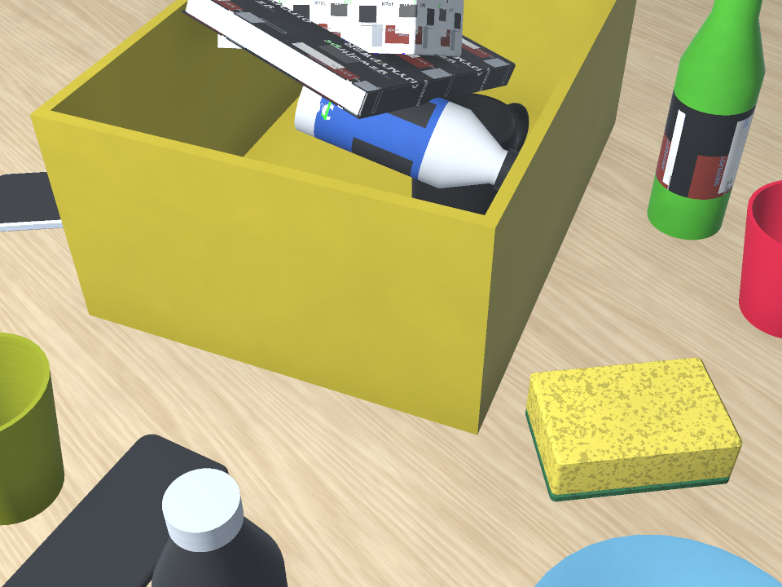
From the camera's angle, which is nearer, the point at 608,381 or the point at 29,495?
the point at 29,495

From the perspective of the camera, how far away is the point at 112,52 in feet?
2.144

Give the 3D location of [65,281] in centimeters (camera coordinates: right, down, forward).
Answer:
(-24.8, -0.9, 73.8)

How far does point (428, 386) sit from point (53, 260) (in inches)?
13.09

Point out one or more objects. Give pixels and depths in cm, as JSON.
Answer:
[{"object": "bottle", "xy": [413, 140], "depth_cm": 66.3}]

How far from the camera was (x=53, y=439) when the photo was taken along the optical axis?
562 millimetres

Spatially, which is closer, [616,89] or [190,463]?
[190,463]

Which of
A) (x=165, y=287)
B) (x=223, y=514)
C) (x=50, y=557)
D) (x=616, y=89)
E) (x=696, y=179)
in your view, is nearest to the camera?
(x=223, y=514)

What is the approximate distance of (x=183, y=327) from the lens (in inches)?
26.57

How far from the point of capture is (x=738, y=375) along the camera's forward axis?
66.3 cm

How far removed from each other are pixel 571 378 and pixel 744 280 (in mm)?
172

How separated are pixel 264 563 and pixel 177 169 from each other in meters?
0.268

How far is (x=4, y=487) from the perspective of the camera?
547 mm

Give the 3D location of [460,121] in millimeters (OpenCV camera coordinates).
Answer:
(48, -118, 663)

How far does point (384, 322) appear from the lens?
0.591 m

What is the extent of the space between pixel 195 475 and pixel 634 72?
729 millimetres

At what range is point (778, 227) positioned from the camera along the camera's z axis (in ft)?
2.313

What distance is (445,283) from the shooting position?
0.550 m
